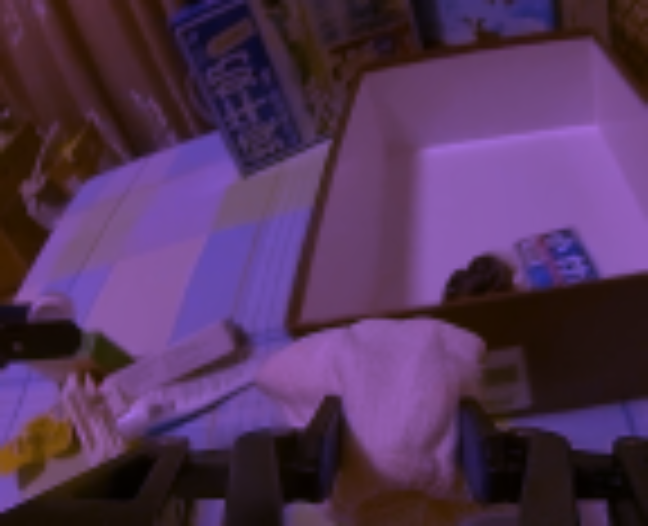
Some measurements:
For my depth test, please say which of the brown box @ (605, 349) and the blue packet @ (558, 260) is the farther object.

The farther one is the blue packet.

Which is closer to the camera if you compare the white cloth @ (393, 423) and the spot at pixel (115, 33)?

Going with the white cloth @ (393, 423).

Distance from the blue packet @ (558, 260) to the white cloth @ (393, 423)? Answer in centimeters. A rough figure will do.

My estimate is 26 cm.

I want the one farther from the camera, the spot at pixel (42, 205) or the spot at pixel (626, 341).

I'd go with the spot at pixel (42, 205).

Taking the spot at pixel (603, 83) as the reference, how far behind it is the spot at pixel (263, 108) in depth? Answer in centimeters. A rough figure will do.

About 18 cm.

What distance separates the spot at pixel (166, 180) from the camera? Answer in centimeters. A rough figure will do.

It's about 75 cm away.

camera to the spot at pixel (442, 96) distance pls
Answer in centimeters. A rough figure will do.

50 cm from the camera.

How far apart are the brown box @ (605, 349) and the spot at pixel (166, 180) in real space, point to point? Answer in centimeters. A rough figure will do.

It comes to 67 cm.

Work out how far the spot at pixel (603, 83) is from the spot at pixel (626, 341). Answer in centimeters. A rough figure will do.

Close to 31 cm.

